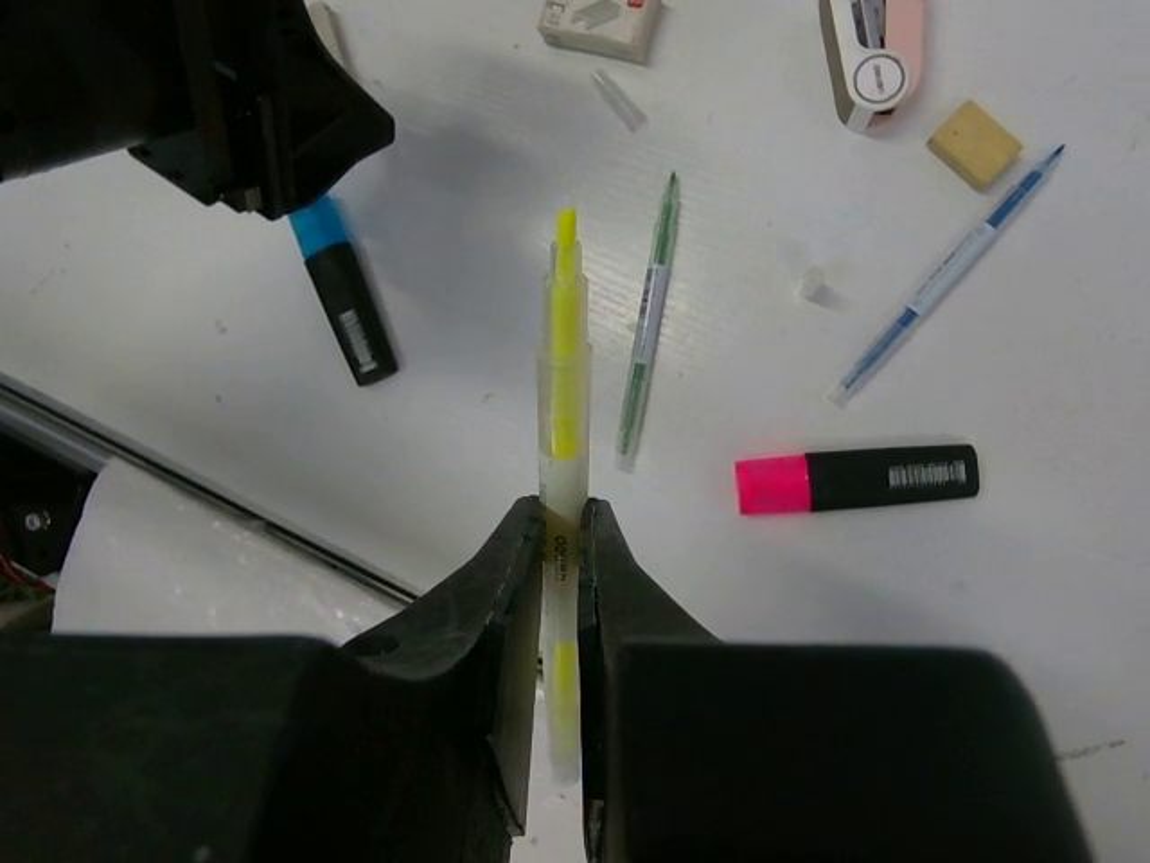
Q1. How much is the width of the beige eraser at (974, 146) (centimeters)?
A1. 3.3 cm

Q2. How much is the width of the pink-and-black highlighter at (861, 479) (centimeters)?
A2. 2.6 cm

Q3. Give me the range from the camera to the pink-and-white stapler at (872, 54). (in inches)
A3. 11.7 in

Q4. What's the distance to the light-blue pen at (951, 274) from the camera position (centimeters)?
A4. 31.1 cm

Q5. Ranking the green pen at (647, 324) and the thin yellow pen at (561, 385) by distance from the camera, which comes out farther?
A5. The green pen

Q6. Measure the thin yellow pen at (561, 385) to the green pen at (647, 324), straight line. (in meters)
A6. 0.221 m

